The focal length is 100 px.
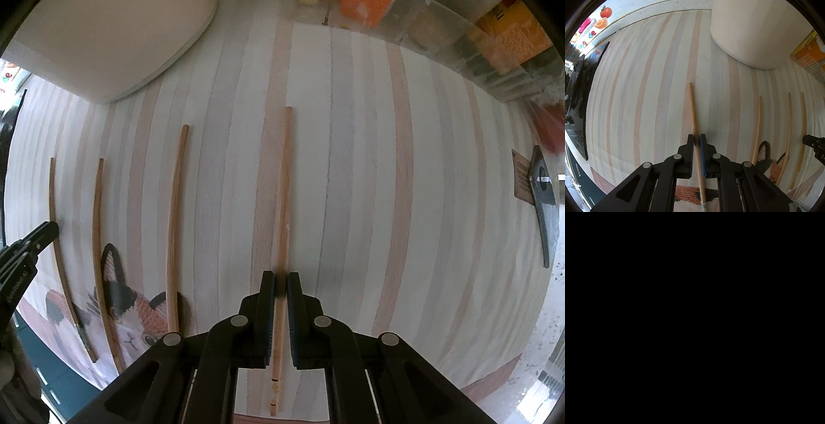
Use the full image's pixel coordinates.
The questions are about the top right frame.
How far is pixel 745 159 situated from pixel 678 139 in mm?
118

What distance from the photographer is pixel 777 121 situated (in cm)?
14.4

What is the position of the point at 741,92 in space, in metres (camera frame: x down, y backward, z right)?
(-0.030, -0.155, 0.080)

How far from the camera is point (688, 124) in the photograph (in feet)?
0.497

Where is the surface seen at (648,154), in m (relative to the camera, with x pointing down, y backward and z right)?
(0.079, -0.148, -0.083)

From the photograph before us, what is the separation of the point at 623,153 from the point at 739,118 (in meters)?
0.232

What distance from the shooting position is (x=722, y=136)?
0.146 m

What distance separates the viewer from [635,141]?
0.500 ft

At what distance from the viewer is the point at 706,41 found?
0.174 metres

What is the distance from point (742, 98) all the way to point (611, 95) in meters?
0.275

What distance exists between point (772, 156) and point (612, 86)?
38.2 centimetres

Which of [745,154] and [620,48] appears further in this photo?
[620,48]

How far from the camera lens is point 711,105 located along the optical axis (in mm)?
155

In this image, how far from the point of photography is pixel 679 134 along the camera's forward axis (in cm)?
15.0

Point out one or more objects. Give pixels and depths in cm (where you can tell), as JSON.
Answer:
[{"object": "cat mat", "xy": [768, 164], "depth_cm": 13.2}, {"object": "white container", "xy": [756, 32]}, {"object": "chopstick", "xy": [693, 110], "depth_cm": 15.1}]

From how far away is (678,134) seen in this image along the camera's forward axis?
150mm
